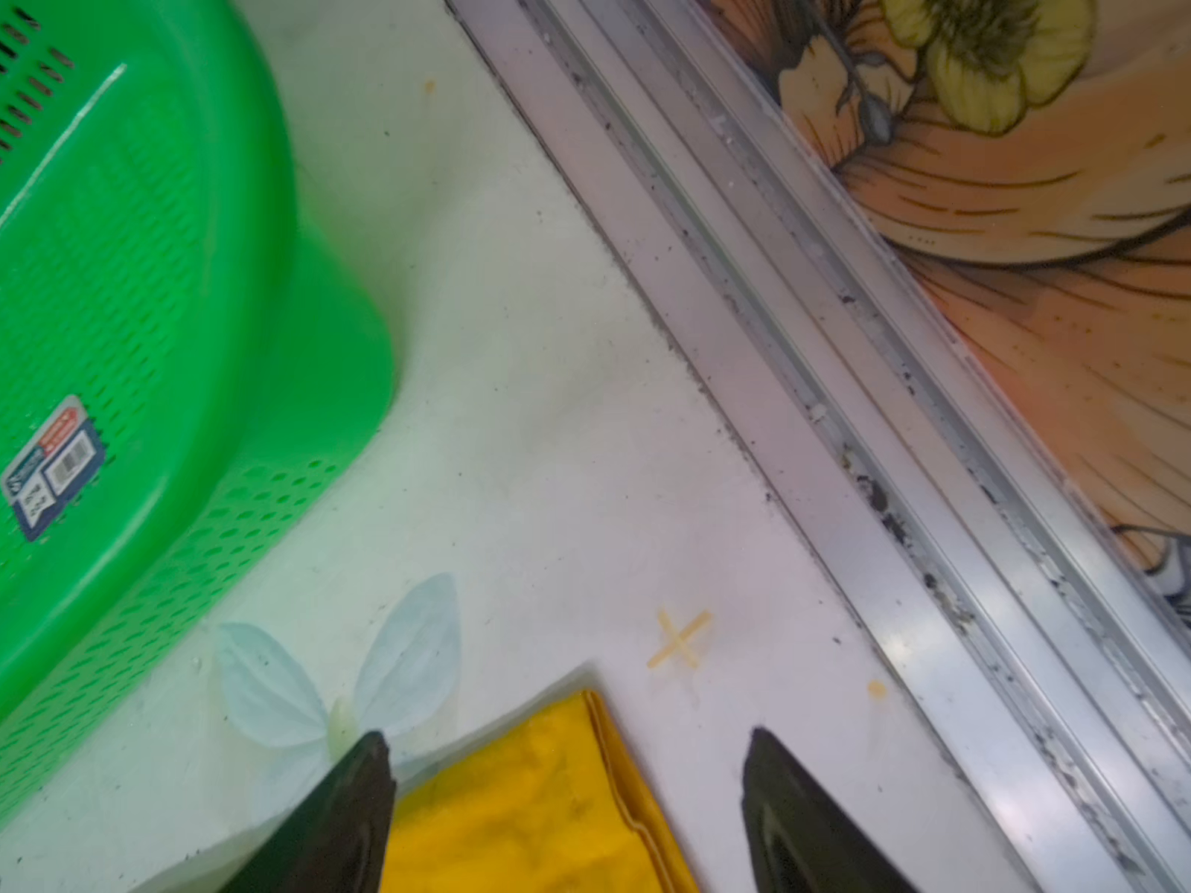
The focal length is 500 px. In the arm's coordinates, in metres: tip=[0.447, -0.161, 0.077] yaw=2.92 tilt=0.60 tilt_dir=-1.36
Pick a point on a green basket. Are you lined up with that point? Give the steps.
Green basket: at (91, 258)
Spot straight below the gripper: (617, 659)
Error right in the image ≈ -0.220 m
Error up in the image ≈ 0.143 m
Image right, in the arm's axes = (cos(yaw), sin(yaw)) = (cos(2.92), sin(2.92)) = (-0.976, 0.220)
Image up, in the arm's axes = (-sin(yaw), cos(yaw)) = (-0.220, -0.976)
Move = error right × image right + error up × image up = -0.220 × (-0.976, 0.220) + 0.143 × (-0.220, -0.976) = (0.183, -0.188) m
Target = tip + move = (0.447, -0.161) + (0.183, -0.188) = (0.630, -0.349) m
Distance to move = √(0.183² + (-0.188)²) = 0.262 m
Lined up (within 0.02 m)? 0.262 ≥ 0.02, so no
